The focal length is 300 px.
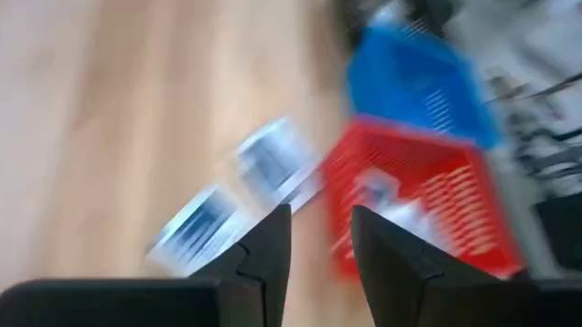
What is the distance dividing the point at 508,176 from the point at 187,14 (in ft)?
9.22

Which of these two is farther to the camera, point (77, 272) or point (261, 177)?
point (261, 177)

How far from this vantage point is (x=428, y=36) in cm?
39.5

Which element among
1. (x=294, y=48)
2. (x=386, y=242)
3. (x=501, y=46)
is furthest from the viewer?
(x=501, y=46)

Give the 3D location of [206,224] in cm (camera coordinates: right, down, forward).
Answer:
(-5.3, 3.8, 18.7)

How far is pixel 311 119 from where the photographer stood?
26.9cm

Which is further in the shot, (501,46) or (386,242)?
(501,46)

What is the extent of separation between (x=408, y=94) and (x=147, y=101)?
0.29 metres

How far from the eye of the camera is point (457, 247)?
0.27 metres

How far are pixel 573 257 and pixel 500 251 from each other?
2.63 m

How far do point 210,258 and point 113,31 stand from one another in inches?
6.59

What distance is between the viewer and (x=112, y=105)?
0.614ft

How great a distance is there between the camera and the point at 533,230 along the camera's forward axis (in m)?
2.22

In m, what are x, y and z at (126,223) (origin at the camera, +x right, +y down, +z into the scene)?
(-0.091, 0.033, 0.166)

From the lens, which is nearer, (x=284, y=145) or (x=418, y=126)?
(x=284, y=145)

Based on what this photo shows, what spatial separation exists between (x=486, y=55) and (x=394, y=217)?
3531 millimetres

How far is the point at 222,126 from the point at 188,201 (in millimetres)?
62

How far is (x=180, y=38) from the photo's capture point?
0.760 ft

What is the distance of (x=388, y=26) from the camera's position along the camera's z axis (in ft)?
0.91

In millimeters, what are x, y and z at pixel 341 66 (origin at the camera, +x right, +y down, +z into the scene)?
(54, -104, 320)

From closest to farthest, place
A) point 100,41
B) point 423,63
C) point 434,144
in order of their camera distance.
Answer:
point 100,41 < point 434,144 < point 423,63

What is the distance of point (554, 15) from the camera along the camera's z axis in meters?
3.63

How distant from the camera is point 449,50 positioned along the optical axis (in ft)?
1.07
